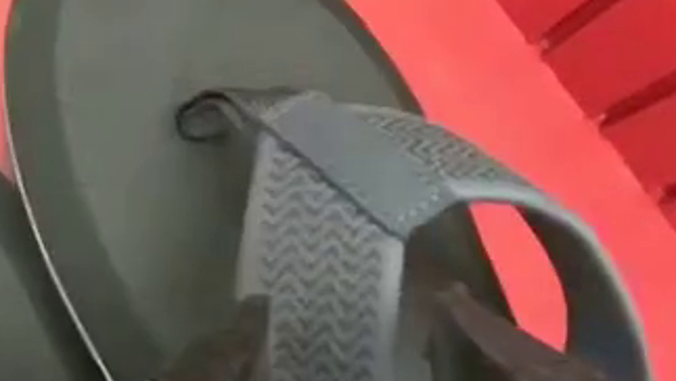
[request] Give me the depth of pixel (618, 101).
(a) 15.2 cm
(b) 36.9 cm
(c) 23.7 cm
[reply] c
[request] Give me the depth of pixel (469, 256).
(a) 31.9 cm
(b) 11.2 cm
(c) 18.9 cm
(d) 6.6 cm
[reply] c
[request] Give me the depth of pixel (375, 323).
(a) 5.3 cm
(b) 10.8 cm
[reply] b
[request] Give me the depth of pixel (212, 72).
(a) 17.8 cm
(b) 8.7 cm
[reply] a
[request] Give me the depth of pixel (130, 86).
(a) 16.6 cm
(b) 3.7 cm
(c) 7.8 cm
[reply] a
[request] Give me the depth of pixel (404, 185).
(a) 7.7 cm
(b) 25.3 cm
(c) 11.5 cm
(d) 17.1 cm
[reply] c
